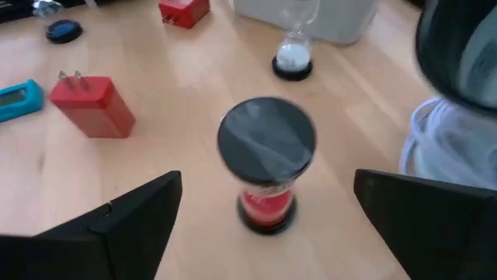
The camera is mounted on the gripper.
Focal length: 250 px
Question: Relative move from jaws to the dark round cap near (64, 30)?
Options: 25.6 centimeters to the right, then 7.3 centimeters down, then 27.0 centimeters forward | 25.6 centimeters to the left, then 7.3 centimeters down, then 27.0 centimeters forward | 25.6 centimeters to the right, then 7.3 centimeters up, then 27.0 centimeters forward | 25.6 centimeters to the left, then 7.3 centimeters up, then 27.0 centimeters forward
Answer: 25.6 centimeters to the left, then 7.3 centimeters up, then 27.0 centimeters forward

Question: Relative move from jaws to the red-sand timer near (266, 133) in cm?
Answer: 0.2 centimeters to the left, then 1.7 centimeters up, then 1.5 centimeters forward.

